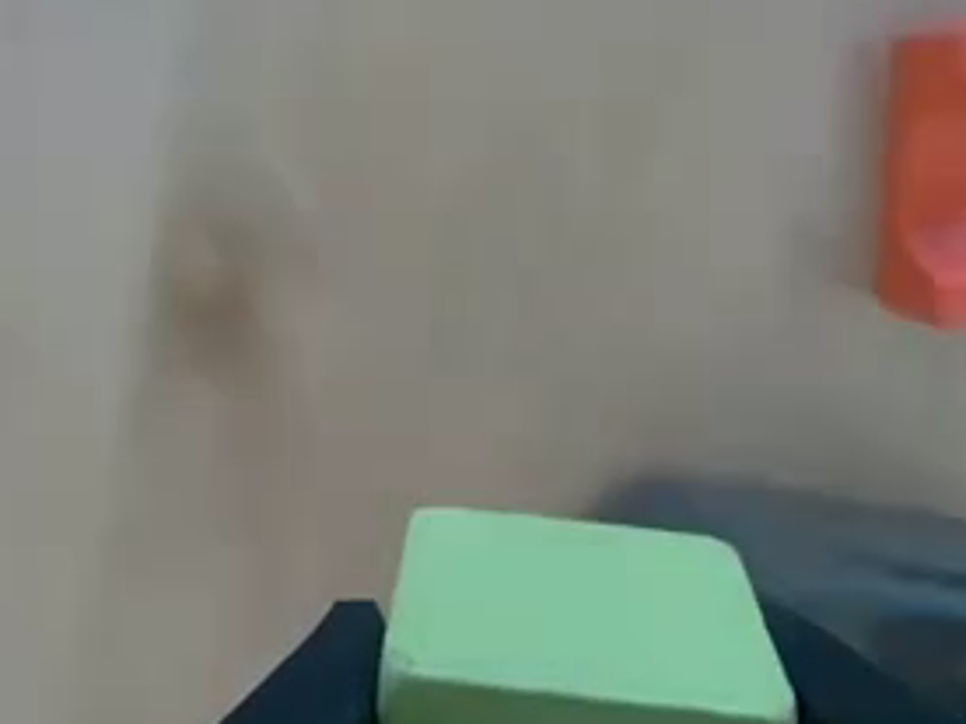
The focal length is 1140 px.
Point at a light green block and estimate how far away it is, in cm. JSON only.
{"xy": [582, 662], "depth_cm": 8.2}
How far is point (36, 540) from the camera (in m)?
0.263
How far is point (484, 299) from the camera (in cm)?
25.6
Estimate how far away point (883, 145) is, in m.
0.254
